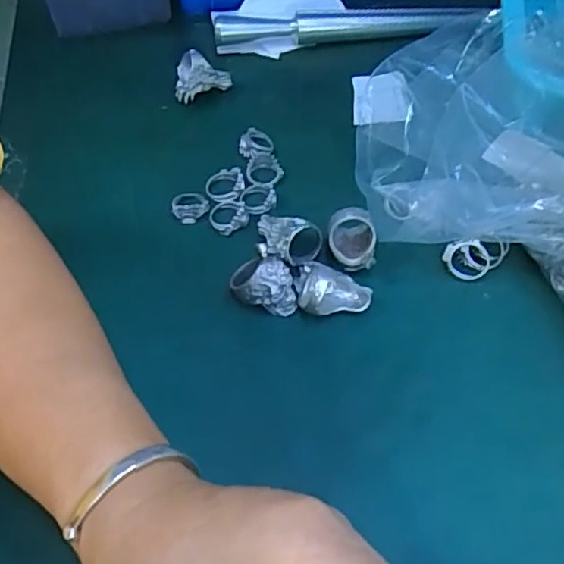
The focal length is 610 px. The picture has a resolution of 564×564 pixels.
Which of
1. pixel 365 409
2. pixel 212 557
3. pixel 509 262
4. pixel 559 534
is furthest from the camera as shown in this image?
pixel 509 262

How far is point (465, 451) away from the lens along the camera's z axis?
275 millimetres

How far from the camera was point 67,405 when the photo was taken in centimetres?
21.4

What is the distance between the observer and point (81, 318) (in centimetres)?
25.7

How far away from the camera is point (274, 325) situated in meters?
0.317

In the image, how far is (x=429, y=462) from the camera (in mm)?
272

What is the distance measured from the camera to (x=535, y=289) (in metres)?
0.325

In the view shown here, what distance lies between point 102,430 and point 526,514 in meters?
0.178

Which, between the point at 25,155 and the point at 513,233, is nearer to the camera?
the point at 513,233

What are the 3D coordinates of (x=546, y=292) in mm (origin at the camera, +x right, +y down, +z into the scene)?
(140, 5, 323)

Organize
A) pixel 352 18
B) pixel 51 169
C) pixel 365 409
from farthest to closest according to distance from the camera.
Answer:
pixel 352 18, pixel 51 169, pixel 365 409

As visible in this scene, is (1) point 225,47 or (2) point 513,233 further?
(1) point 225,47

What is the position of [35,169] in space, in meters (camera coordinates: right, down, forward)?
(-0.158, -0.072, 0.385)

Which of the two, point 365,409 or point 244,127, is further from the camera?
point 244,127

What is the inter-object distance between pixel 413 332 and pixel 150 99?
0.807ft

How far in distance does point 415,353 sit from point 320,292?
0.059 m

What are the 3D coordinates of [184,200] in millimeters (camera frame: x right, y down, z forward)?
(-58, -48, 359)

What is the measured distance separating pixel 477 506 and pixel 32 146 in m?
0.336

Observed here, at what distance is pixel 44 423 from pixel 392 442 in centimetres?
15.3

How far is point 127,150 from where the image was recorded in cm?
39.3

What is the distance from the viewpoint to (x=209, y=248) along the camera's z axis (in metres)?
0.345

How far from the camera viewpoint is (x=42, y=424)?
211 mm

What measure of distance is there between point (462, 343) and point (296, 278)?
9.0 centimetres
